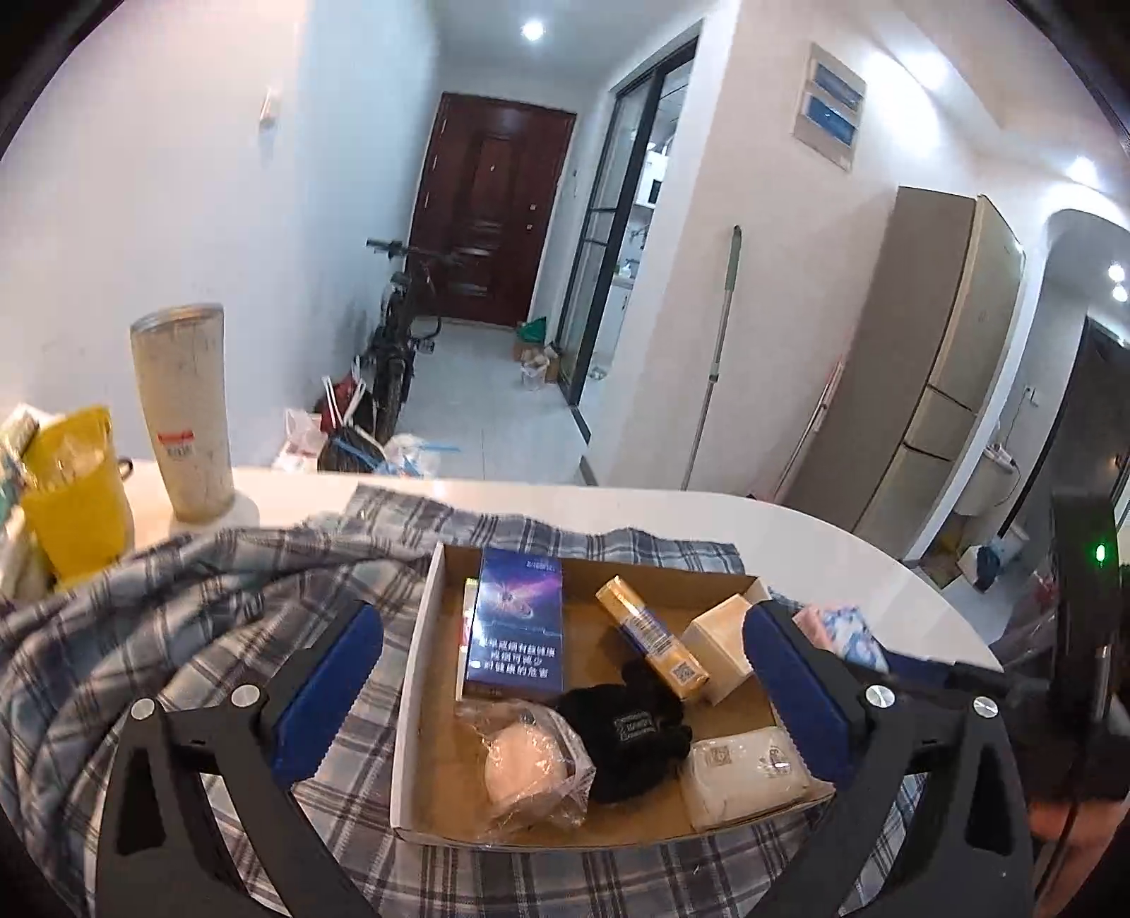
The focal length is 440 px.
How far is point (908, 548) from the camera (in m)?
1.637
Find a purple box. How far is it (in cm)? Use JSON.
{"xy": [515, 648], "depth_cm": 21.2}
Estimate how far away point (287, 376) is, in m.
1.321
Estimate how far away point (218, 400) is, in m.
0.253
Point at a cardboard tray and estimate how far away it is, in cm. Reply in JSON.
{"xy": [441, 804], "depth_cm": 16.4}
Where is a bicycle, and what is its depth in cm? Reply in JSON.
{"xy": [394, 349], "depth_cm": 165.2}
